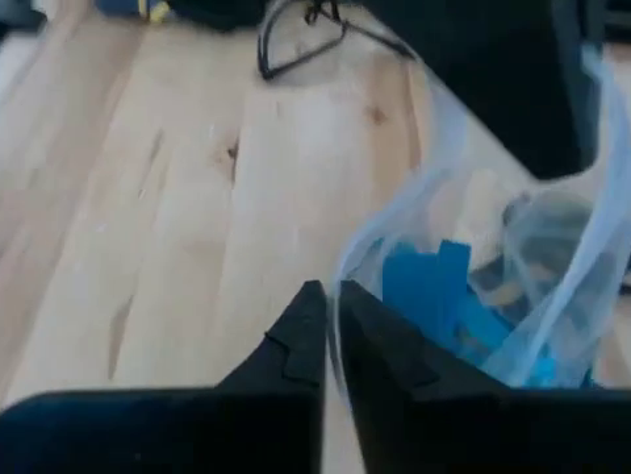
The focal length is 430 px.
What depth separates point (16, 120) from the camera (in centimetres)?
26.7

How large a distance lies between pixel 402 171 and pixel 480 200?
5.6 centimetres

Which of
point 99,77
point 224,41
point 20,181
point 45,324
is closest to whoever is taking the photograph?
point 45,324

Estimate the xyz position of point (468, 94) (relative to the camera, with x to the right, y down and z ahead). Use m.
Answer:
(0.036, -0.033, 0.101)

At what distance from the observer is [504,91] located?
0.312 ft

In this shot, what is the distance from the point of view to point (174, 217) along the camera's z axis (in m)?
0.248

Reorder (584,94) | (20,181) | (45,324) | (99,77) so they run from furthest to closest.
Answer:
(99,77), (20,181), (45,324), (584,94)

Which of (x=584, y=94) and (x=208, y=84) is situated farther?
(x=208, y=84)

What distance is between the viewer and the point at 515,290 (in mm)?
256

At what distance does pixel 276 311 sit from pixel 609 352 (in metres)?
0.190

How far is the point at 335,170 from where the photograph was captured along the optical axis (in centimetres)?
28.8

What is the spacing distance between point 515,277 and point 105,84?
11.92 inches

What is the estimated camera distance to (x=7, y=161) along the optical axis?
249 millimetres

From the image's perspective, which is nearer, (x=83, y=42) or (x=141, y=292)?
(x=141, y=292)

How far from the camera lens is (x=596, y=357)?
243 millimetres

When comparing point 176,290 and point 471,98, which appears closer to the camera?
point 471,98

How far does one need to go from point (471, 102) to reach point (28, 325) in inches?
8.51

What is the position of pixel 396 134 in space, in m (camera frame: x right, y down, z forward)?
(0.059, -0.075, 0.317)

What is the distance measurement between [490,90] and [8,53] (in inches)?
13.65

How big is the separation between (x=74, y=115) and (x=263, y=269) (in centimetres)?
17.0

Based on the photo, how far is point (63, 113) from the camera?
0.908ft

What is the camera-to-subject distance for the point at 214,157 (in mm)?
278

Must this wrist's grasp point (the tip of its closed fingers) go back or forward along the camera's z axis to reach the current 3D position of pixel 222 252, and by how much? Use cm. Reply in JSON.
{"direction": "forward", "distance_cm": 13.1}

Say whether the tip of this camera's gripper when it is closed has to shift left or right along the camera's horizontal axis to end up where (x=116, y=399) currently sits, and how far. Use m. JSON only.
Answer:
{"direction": "left", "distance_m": 0.022}

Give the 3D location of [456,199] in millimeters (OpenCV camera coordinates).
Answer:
(94, -25, 290)

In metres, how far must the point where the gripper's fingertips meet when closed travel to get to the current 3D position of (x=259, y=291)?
0.128

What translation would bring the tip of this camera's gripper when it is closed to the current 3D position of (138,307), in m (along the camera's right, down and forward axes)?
(-0.096, 0.018, 0.106)
